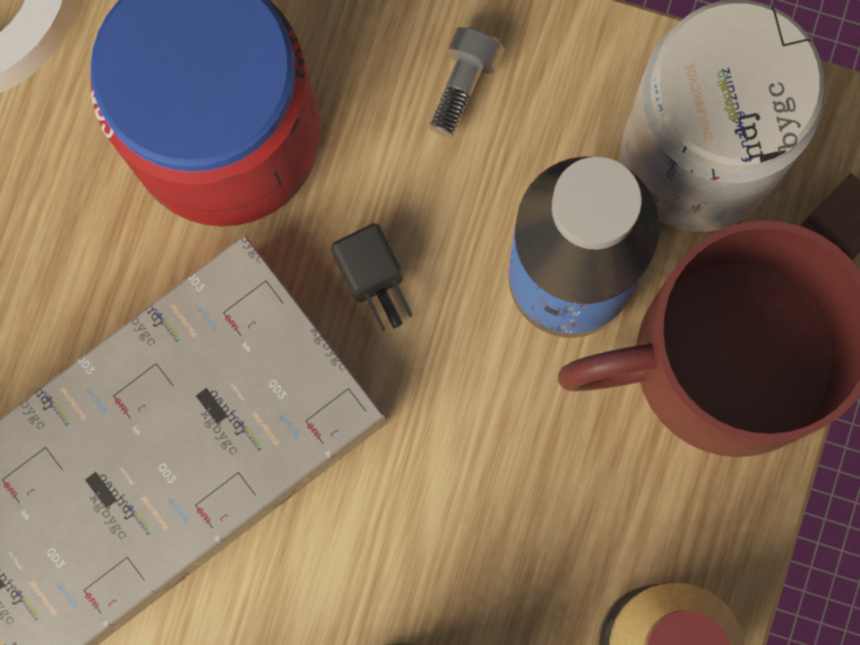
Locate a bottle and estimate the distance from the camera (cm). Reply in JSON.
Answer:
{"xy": [580, 245], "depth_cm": 70.9}

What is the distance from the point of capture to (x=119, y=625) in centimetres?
83.9

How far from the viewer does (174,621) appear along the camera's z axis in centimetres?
85.0

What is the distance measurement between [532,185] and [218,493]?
18.4 cm

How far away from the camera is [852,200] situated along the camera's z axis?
0.84m

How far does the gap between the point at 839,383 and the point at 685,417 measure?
0.234 ft

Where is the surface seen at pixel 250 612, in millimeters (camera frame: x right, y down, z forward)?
(-75, 120, 850)

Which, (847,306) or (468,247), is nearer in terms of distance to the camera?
(847,306)

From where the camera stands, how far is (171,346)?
0.83 meters

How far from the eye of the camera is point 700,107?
74.4 cm

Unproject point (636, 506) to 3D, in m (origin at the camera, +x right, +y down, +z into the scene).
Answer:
(0.086, 0.077, 0.853)

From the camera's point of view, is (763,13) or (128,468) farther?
(128,468)

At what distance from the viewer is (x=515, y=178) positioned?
87.3cm

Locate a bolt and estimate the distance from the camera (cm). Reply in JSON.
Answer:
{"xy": [464, 74], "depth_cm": 86.1}

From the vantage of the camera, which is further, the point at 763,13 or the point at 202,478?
the point at 202,478

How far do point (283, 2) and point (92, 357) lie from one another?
0.18 metres

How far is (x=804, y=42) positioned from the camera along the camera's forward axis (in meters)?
0.75

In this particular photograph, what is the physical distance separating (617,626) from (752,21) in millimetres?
230

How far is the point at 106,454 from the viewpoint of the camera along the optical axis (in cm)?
82.1
